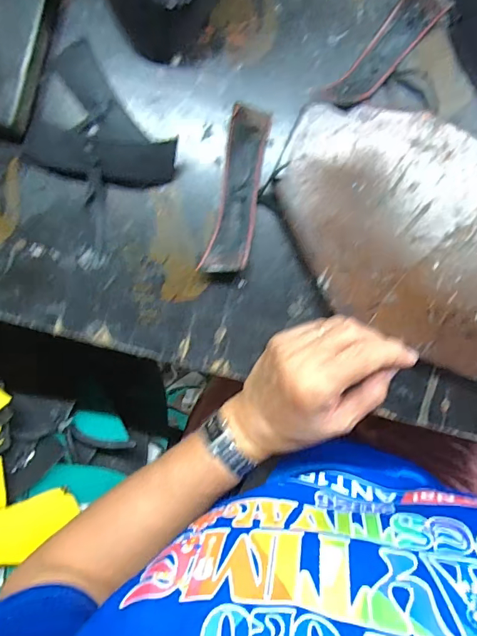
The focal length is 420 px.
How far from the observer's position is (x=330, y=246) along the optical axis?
12.63 inches

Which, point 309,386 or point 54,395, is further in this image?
point 54,395

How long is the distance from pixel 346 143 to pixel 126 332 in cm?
22.9

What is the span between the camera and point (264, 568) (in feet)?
0.689

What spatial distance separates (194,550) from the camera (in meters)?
0.232

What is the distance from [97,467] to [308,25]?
20.91 inches

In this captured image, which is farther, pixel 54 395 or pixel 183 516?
pixel 54 395

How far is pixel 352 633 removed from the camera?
17.9cm

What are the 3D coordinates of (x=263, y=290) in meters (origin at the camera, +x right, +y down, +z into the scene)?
(0.021, -0.022, 0.342)

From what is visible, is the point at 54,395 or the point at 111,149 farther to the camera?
the point at 54,395

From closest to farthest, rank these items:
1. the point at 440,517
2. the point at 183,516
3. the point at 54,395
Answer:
the point at 440,517
the point at 183,516
the point at 54,395

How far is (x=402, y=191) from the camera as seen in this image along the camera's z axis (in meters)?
0.323

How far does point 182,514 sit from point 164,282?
0.593 feet

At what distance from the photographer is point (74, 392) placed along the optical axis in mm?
552

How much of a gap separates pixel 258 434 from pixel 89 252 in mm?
197

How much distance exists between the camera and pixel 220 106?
0.339 metres

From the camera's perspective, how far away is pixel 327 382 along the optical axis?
0.874ft

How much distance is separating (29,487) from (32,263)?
313mm

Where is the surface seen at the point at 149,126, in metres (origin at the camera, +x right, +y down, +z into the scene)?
(-0.072, -0.154, 0.336)

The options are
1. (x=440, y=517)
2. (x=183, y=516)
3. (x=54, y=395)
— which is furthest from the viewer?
(x=54, y=395)

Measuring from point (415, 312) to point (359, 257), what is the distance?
0.060 m

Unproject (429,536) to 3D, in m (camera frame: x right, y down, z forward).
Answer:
(0.105, 0.120, 0.229)

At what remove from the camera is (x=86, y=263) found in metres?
0.340
